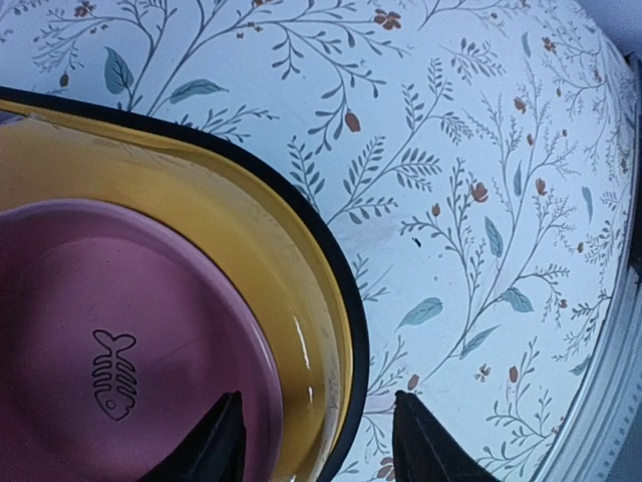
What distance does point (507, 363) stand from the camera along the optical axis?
167 millimetres

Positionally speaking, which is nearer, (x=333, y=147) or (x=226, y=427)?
(x=226, y=427)

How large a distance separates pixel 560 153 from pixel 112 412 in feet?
0.964

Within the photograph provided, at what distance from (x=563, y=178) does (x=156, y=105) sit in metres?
0.252

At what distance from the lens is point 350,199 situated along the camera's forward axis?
0.156m

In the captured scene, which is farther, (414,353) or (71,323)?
(414,353)

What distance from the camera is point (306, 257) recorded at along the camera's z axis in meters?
0.145

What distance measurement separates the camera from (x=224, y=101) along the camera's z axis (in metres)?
0.148

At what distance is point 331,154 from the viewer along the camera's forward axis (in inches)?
6.15

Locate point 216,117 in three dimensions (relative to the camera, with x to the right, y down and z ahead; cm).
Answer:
(-4.7, -5.4, 14.6)

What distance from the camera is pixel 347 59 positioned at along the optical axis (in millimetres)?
164

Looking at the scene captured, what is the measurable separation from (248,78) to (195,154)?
47 millimetres

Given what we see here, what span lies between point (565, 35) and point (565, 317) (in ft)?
0.837

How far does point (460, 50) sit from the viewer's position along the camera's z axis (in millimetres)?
185

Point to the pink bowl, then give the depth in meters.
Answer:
(100,301), 0.103 meters

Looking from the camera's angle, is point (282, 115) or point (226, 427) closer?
point (226, 427)

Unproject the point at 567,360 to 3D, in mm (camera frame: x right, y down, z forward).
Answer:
(169, 84, 179)

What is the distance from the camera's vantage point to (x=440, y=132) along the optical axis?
17.2 cm
